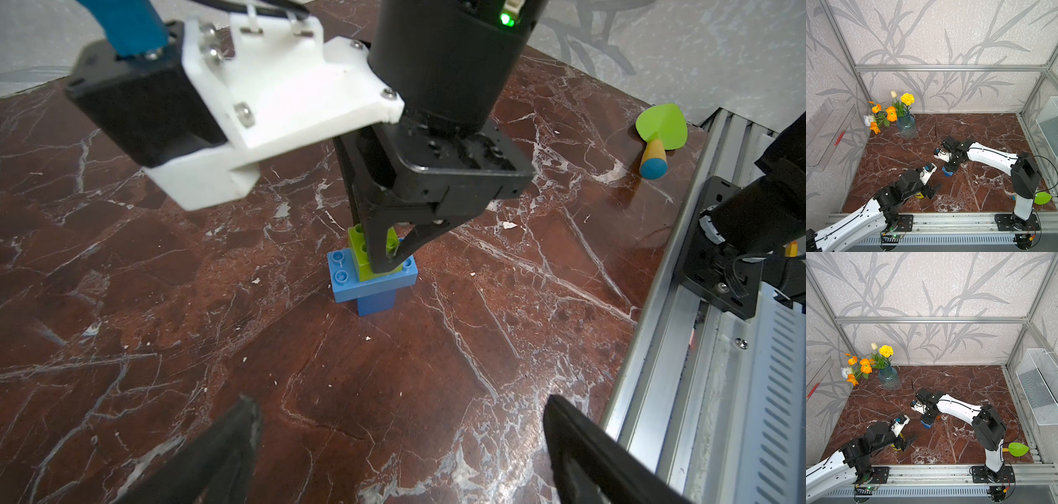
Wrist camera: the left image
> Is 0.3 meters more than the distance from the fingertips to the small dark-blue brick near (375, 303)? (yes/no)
yes
